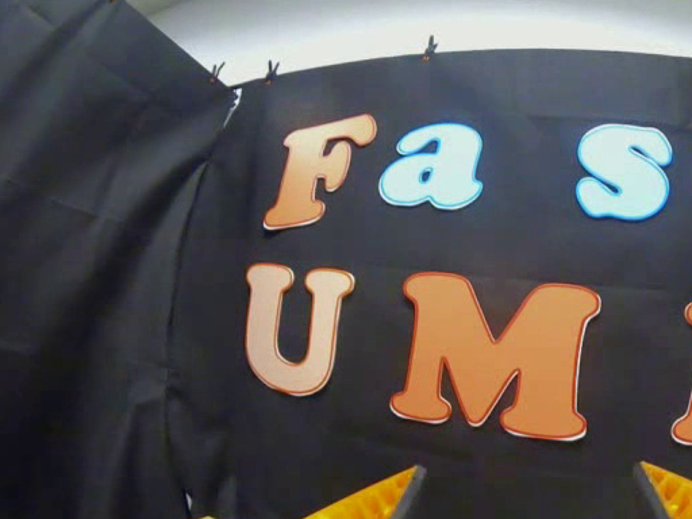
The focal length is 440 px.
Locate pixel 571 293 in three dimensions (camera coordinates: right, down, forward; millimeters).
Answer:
(431, 75, 774)

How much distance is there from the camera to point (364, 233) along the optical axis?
1.096 metres

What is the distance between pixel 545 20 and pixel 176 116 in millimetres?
1369

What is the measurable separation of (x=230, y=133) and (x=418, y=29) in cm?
82.3

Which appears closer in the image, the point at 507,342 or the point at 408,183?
the point at 507,342

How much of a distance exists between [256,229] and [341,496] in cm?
86.2

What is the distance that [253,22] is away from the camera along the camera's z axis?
2114 millimetres

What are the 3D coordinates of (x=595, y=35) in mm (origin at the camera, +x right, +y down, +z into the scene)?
(749, -920, 1173)

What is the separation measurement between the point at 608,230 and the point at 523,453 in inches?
21.69

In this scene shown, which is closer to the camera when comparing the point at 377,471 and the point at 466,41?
the point at 377,471

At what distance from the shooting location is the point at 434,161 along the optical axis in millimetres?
1053

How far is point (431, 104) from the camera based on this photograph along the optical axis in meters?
1.129

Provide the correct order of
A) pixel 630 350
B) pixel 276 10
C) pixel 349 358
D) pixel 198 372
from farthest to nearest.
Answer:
pixel 276 10 → pixel 198 372 → pixel 349 358 → pixel 630 350

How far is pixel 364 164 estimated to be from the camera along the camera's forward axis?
1175 millimetres

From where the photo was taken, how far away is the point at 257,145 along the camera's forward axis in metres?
1.470

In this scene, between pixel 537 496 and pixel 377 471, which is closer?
pixel 537 496

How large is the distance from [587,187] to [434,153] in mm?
394

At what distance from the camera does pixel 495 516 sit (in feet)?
2.365

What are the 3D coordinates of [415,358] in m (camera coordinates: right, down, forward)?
(0.140, 0.240, 0.913)

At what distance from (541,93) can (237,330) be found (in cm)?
108.9

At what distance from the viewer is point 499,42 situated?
1.321 m

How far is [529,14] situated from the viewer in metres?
1.323

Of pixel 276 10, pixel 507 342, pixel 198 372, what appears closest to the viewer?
pixel 507 342
